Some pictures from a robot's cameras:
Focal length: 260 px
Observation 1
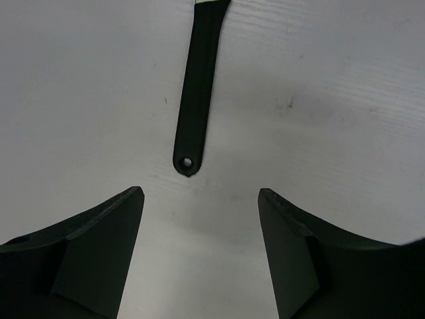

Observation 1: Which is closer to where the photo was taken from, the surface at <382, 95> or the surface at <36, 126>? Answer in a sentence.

Comparing the surface at <382, 95> with the surface at <36, 126>, the nearer to the camera is the surface at <382, 95>.

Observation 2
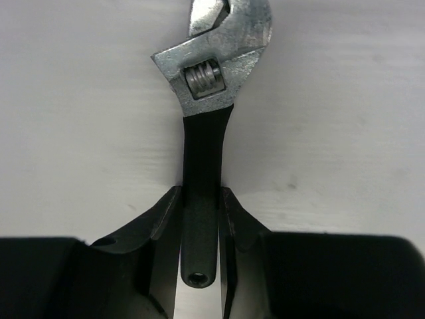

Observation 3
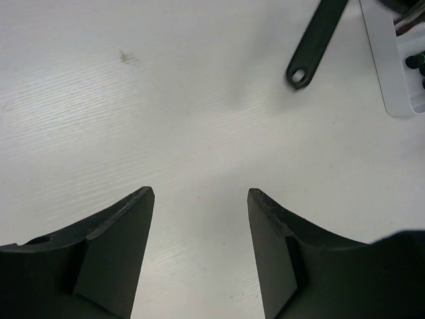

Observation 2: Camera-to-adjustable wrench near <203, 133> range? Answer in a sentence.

The scene depth at the adjustable wrench near <203, 133> is 11.9 centimetres.

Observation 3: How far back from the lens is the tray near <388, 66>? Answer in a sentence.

The estimated depth of the tray near <388, 66> from the camera is 33.5 centimetres.

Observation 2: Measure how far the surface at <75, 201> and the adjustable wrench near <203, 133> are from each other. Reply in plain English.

Straight-line distance, the surface at <75, 201> to the adjustable wrench near <203, 133>: 9.1 centimetres.

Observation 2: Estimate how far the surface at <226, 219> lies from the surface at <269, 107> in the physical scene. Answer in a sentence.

The straight-line distance between the surface at <269, 107> and the surface at <226, 219> is 5.9 centimetres.

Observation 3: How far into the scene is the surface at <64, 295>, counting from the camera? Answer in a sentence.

The z-distance from the camera to the surface at <64, 295> is 6.4 centimetres.

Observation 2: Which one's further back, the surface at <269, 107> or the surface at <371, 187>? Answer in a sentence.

Of the two, the surface at <269, 107> and the surface at <371, 187>, the farther is the surface at <371, 187>.

